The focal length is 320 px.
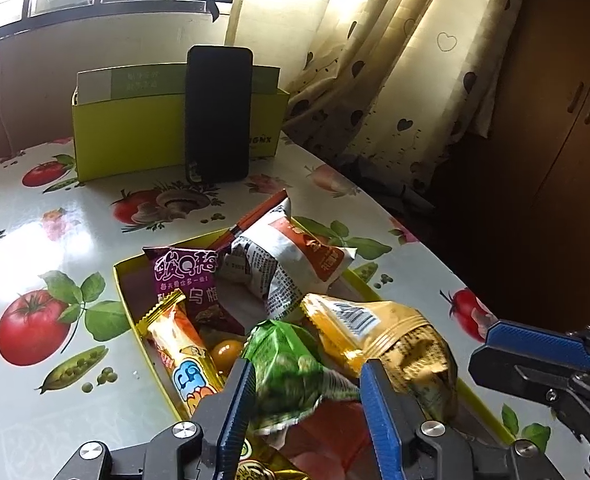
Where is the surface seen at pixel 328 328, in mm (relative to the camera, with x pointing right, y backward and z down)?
(18, -166, 47)

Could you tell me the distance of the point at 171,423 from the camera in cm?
15.0

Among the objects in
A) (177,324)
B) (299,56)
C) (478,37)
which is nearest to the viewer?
(177,324)

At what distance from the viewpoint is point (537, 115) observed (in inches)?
25.49

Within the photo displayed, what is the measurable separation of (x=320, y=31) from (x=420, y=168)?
19.09 inches

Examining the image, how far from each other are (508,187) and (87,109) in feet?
3.121

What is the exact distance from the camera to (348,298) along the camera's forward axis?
0.785 feet

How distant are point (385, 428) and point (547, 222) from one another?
0.892 meters

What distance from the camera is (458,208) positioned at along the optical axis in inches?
35.25

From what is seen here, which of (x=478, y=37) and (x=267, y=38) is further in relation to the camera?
(x=478, y=37)

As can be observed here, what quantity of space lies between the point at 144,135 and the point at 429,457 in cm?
38.1

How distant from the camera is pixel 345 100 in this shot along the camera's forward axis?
68.6 cm

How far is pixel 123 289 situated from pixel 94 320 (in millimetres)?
39

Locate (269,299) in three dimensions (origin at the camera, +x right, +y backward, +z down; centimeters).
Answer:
(-1.7, -20.5, 3.8)

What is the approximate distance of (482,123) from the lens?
2.553 ft

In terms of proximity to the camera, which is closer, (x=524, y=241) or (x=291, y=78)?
(x=291, y=78)

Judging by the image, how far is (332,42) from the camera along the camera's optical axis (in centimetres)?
60.4

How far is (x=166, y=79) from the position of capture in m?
0.302

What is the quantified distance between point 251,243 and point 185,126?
195 mm

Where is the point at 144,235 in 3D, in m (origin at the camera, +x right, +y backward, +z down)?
(-0.135, -0.267, -0.008)

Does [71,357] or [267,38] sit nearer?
[71,357]

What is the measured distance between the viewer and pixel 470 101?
74.5 cm

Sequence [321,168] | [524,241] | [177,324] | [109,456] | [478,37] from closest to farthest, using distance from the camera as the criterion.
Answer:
1. [109,456]
2. [177,324]
3. [321,168]
4. [478,37]
5. [524,241]
